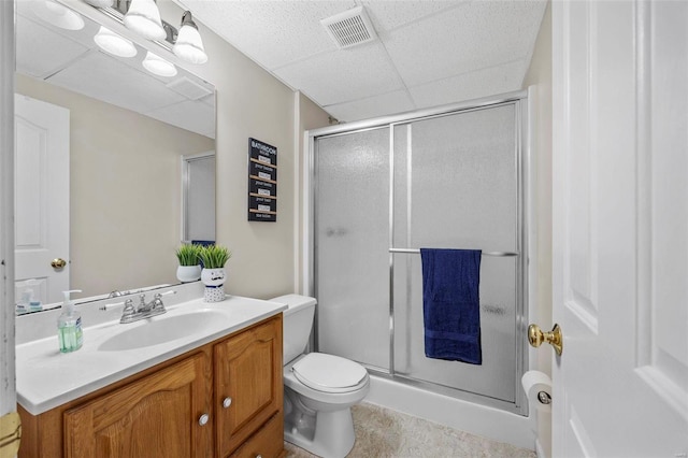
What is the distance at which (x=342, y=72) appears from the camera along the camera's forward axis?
2.00m

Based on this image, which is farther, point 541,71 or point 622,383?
point 541,71

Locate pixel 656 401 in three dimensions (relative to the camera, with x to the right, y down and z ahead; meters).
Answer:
(0.33, 0.18, 0.30)

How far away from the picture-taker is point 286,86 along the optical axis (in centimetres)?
220

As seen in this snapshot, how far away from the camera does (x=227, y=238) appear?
1.72 metres

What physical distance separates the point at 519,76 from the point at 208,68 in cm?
204

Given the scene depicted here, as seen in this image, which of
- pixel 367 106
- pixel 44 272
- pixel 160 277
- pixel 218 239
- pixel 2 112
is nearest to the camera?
pixel 2 112

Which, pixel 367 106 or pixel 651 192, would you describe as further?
pixel 367 106

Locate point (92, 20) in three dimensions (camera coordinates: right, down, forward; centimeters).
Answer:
(-102, -84, 115)

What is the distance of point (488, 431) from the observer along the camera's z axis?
5.60 feet

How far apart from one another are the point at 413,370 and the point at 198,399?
143 cm

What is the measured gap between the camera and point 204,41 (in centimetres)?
159

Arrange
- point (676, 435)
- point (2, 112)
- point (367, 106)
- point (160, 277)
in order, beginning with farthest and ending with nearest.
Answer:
point (367, 106), point (160, 277), point (2, 112), point (676, 435)

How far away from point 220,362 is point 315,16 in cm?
172

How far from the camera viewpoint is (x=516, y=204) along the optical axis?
5.51ft

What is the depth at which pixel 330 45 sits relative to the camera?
1.72 meters

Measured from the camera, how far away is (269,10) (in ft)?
4.78

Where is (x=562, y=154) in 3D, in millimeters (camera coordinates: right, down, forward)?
(486, -166, 633)

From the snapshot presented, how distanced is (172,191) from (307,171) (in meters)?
1.09

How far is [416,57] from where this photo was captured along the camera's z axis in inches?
70.9

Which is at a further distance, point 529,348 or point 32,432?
point 529,348

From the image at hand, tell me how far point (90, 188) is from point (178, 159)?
16.5 inches

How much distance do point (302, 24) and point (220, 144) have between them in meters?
0.80
